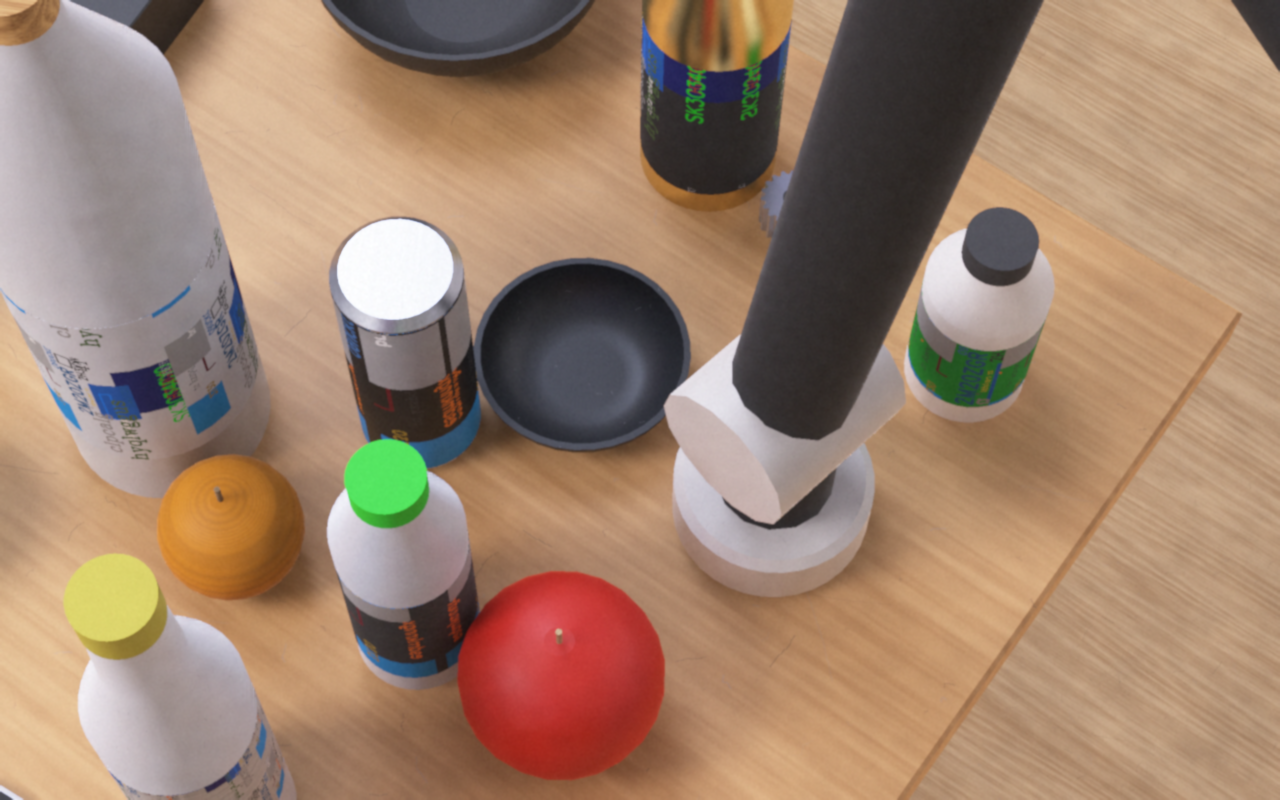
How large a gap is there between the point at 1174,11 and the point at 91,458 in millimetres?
1346

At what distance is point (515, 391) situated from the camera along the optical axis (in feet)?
3.318

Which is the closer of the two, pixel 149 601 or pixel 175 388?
pixel 149 601

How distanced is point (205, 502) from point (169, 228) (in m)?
0.148

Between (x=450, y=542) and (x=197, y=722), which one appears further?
(x=450, y=542)

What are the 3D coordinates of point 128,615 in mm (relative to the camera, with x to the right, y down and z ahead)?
(-162, 68, 722)

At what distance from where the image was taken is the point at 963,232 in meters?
0.955

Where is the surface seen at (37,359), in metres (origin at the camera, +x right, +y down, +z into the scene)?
(-0.240, -0.016, 0.908)

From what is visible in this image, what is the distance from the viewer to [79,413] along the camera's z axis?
931mm

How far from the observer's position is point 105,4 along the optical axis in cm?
106.1

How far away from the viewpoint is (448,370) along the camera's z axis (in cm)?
92.7

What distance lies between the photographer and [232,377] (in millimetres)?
943

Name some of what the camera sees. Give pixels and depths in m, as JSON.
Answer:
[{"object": "bottle", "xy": [979, 317], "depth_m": 0.938}]

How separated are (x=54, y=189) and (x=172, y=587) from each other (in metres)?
0.248

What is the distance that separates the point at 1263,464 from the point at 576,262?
0.996 m

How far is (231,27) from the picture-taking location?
1.106 m

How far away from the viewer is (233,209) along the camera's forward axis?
106.0 centimetres

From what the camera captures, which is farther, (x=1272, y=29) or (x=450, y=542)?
(x=450, y=542)
